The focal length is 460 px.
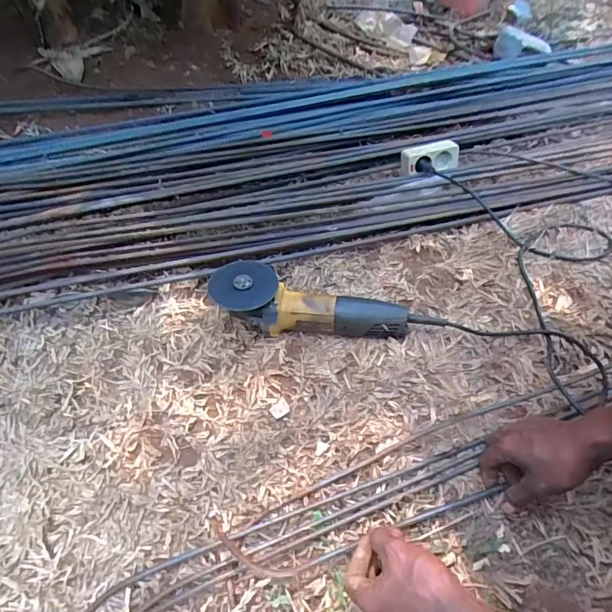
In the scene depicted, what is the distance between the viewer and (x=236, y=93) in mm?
1104

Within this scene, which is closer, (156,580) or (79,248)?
(156,580)

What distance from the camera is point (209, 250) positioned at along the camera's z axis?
812 mm

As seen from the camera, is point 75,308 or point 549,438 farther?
point 75,308

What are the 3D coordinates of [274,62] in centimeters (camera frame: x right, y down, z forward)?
(-7.8, -60.6, 115.4)

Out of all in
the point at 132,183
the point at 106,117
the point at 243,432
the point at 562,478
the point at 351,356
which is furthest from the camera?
the point at 106,117

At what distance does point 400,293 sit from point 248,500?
0.399m

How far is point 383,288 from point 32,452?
0.568 meters

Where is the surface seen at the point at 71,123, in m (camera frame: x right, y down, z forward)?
(-0.514, -0.402, 1.017)

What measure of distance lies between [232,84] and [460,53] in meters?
0.743

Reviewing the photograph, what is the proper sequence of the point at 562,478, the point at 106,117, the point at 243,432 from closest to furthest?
the point at 562,478
the point at 243,432
the point at 106,117

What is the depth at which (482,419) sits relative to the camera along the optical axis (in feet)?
2.091

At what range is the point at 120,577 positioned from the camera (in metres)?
0.528

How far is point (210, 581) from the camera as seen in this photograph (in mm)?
524

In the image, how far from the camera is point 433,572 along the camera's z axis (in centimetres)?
40.6

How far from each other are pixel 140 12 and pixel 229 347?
978mm

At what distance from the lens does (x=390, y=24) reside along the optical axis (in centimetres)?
143.8

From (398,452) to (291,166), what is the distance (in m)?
0.627

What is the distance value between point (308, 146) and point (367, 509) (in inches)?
29.86

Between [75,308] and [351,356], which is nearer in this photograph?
[351,356]

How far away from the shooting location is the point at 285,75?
1180 mm

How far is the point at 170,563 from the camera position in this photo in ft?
1.757

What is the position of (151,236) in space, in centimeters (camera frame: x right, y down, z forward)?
(-27.0, -12.2, 80.7)
